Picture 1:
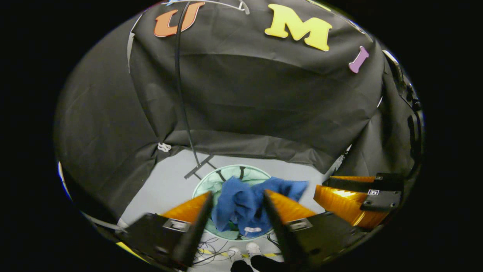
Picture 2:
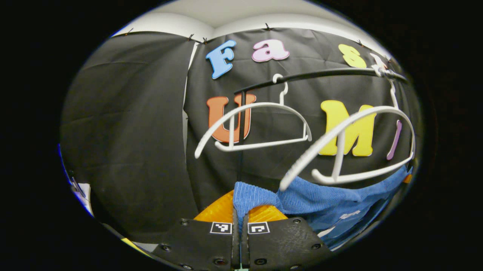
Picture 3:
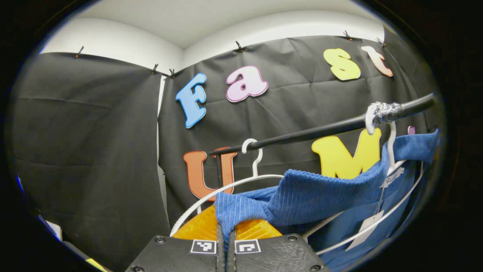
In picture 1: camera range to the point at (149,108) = 0.62 m.
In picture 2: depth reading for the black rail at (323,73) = 0.14 m.
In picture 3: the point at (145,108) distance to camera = 0.70 m.
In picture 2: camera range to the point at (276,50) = 0.47 m.
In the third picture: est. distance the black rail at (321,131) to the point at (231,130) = 0.49 m.
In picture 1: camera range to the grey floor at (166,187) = 0.67 m.
